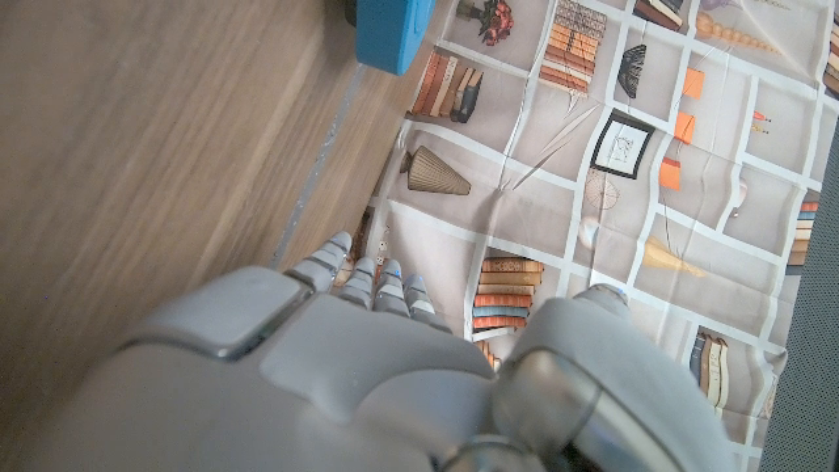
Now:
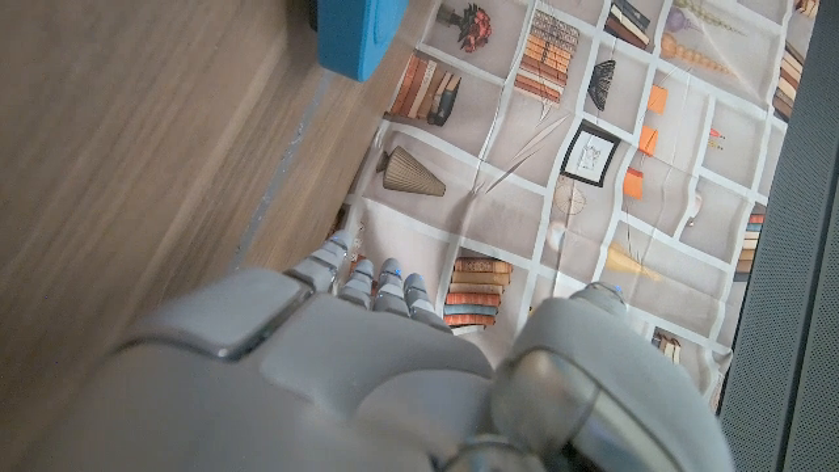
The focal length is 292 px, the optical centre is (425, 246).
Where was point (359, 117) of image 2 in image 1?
[384, 117]
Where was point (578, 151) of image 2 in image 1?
[609, 142]
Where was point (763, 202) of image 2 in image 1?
[816, 188]
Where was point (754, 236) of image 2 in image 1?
[807, 225]
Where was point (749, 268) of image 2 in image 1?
[802, 260]
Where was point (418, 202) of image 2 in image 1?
[443, 202]
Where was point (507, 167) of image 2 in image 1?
[534, 162]
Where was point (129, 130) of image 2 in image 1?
[175, 133]
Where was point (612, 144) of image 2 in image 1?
[646, 134]
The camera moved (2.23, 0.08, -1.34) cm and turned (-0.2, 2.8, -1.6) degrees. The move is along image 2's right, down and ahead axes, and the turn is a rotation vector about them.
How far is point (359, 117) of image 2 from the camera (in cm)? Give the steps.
In image 1: (384, 117)
Lens distortion: small, but non-square pixels can throw off triangulation
Estimated depth ≈ 41.9 cm
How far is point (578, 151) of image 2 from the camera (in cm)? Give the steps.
In image 1: (609, 142)
Lens distortion: small, but non-square pixels can throw off triangulation
Estimated depth ≈ 61.1 cm
